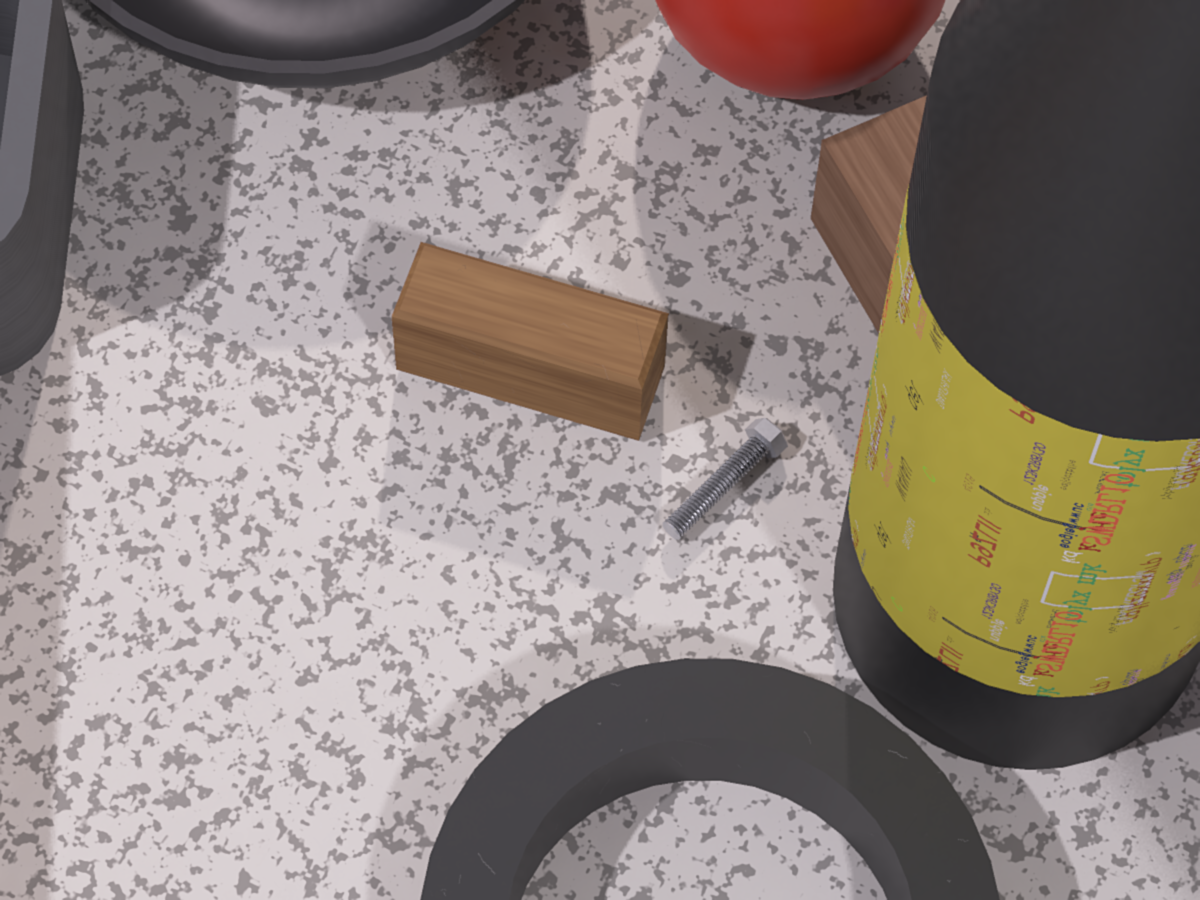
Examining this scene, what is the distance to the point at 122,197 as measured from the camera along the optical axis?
2.323 feet

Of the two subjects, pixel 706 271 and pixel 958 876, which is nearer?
pixel 958 876

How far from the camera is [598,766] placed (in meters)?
0.629

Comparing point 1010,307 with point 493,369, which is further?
point 493,369

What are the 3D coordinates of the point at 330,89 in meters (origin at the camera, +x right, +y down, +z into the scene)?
(-0.058, -0.078, 0.720)

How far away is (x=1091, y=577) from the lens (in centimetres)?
56.9

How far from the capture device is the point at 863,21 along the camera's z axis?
67.8cm

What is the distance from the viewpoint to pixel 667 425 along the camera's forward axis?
2.253 feet

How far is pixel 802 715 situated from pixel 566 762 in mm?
46

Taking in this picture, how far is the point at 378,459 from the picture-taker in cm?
68.3

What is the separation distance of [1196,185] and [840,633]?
0.702 feet

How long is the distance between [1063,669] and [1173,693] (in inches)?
1.98

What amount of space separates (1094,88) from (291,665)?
0.829 feet

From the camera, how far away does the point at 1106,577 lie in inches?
22.38

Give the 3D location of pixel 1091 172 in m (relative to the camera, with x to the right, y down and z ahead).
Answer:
(0.070, -0.040, 0.475)

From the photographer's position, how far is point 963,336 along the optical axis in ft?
1.710

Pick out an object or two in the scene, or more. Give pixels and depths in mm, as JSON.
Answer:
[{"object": "bolt", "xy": [727, 475], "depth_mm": 676}]

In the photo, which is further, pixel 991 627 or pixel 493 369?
pixel 493 369
